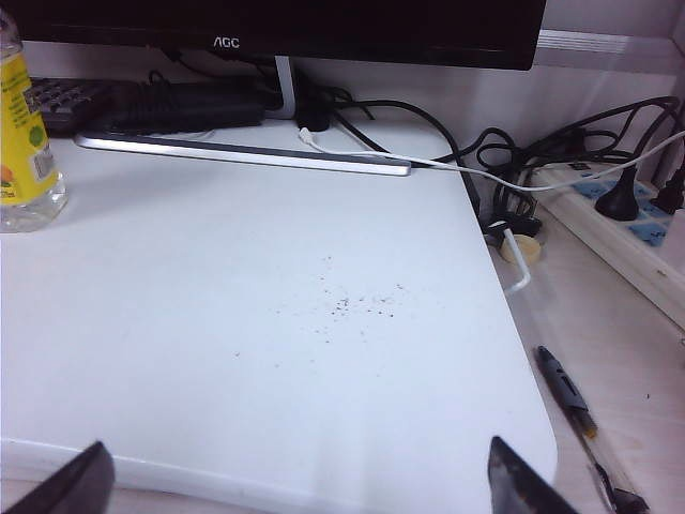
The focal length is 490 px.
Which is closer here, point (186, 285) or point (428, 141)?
point (186, 285)

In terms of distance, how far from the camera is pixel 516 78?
0.54 metres

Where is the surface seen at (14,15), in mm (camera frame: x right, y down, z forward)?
(-304, -219, 440)

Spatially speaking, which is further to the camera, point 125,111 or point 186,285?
point 125,111

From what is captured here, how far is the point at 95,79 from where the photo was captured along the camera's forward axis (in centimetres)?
53.7

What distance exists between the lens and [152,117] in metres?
0.47

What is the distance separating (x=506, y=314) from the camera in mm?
281

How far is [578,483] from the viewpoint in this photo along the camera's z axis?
0.25 m

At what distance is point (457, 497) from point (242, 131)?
423 millimetres

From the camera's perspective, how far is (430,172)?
44.8 centimetres

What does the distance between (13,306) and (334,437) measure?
19.1cm

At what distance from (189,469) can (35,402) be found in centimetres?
8.1

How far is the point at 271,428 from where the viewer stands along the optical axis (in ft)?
0.69

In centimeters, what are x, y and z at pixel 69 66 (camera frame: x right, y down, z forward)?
(-32.1, -21.6, 56.0)

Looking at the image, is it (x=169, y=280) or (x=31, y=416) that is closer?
(x=31, y=416)

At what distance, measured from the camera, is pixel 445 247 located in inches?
13.37

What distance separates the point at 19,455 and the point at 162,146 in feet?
1.03

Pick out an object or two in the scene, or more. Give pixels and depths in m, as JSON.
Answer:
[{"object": "pen", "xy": [573, 407], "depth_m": 0.287}, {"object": "bottle", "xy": [24, 133], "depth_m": 0.304}, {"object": "power strip", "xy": [617, 238], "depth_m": 0.418}]
